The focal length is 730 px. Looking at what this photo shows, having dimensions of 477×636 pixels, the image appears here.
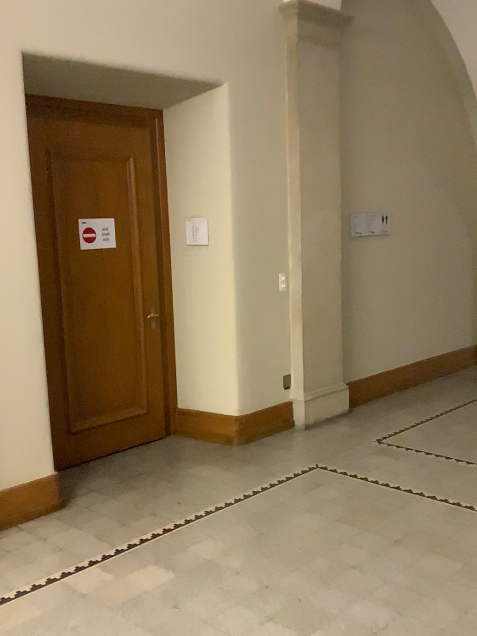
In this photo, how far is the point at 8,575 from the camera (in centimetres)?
359

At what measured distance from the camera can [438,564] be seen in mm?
3500

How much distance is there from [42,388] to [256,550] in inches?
64.0

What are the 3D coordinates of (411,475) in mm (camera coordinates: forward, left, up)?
(4734, -1133, -1029)

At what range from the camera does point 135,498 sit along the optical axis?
4.53m

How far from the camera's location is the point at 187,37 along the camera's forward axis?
4.89 metres

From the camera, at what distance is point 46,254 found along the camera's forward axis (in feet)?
16.1

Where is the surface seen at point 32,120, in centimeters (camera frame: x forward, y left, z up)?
(476, 132, 127)

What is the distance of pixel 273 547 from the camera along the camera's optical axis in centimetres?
378

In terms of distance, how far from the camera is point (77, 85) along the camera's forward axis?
186 inches

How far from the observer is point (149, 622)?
311cm

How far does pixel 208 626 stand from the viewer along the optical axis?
10.1ft

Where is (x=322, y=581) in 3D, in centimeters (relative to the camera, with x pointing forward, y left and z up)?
(340, -39, -124)
